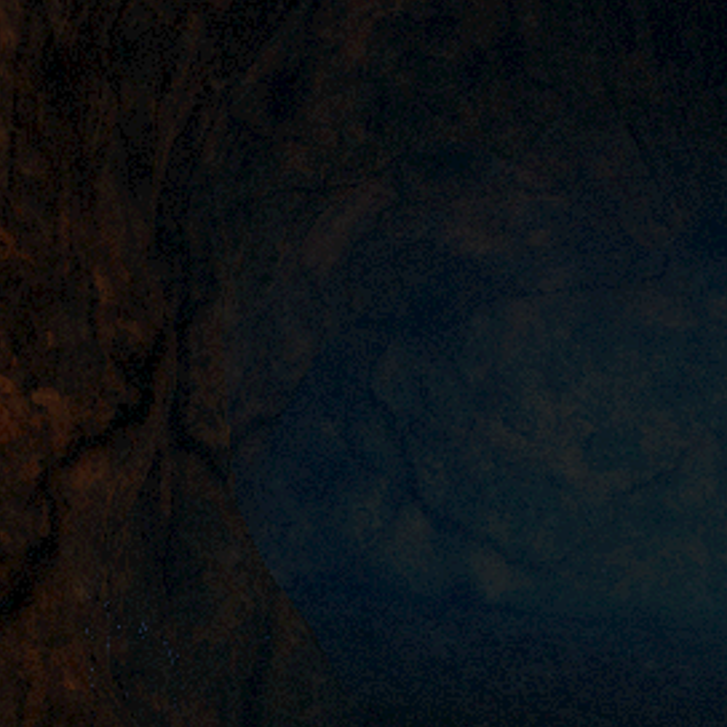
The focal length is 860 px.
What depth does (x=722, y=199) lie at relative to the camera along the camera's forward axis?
8653 mm

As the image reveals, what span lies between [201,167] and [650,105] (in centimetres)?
360

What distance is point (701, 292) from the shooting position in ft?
34.7

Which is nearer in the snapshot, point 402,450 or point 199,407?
point 199,407

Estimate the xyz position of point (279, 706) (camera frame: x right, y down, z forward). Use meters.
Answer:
(-0.46, 2.03, 5.11)

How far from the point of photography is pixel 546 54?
624 cm

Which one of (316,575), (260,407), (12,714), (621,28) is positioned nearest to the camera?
(12,714)

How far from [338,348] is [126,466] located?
714 cm

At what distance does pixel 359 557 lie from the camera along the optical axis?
1081 cm

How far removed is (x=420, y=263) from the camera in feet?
29.7

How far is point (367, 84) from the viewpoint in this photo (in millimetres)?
6100

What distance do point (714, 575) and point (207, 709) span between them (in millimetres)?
7656

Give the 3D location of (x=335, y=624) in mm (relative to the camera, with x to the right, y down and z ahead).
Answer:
(-224, 2634, 8689)

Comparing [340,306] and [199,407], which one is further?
[340,306]

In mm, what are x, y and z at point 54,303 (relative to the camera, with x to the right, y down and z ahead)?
(-925, -182, 2847)

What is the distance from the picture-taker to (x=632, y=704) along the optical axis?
21.3ft

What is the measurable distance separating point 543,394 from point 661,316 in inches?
71.1

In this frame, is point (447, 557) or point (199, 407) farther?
point (447, 557)

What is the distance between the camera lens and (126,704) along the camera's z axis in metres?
3.19

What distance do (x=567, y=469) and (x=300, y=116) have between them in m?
6.69

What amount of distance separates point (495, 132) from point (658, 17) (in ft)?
5.00

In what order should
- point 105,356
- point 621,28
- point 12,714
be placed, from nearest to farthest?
point 12,714 → point 105,356 → point 621,28

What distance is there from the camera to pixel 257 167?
19.6ft
